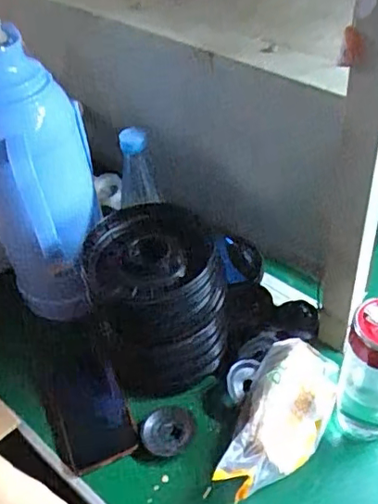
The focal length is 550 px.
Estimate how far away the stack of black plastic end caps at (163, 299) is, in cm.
64.2
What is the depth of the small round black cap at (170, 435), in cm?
61.7
